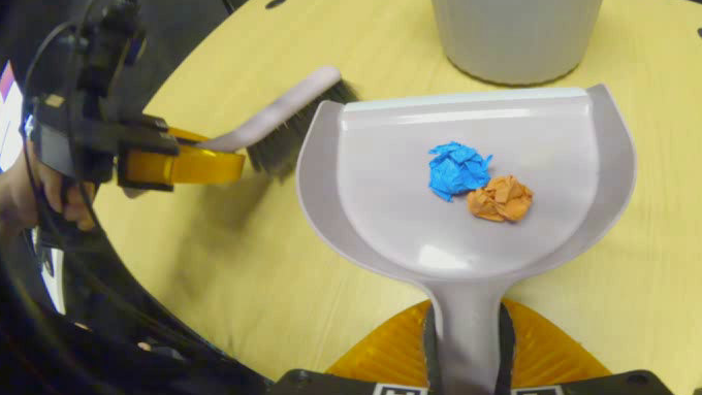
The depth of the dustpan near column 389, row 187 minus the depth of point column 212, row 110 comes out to -16.8 centimeters.
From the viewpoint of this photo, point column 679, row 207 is 14.5 centimeters away.
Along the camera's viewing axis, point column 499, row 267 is 15.4 centimeters out.
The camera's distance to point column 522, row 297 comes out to 17.1 centimeters.
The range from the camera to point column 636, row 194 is 16.4 centimeters.
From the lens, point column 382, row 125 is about 21.9 centimeters away.
